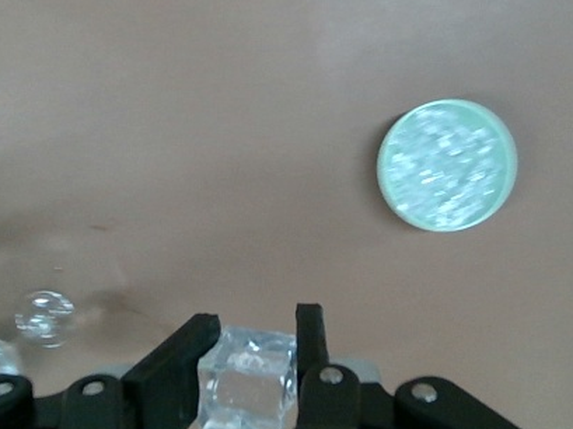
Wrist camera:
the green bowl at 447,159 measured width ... 13.9 centimetres
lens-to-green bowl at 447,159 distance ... 56.7 centimetres
